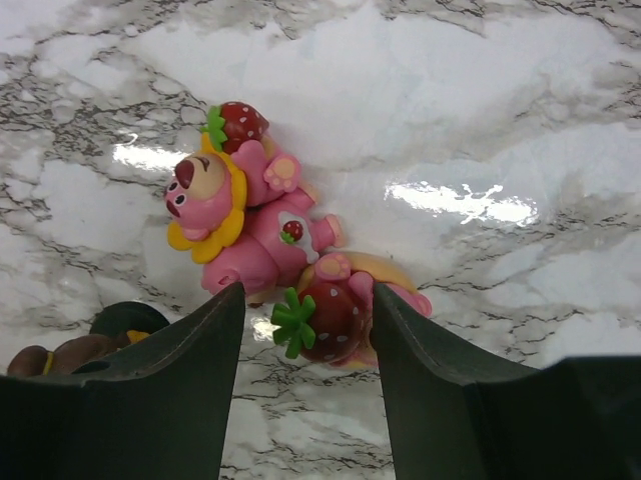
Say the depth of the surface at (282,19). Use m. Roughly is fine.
That's 0.18m.
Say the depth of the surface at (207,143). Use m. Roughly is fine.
That's 0.17m.
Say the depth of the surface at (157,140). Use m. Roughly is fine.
That's 0.19m.
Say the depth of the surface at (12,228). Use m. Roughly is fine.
That's 0.20m.
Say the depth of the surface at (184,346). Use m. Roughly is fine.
That's 0.09m.
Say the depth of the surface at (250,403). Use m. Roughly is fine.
That's 0.20m.
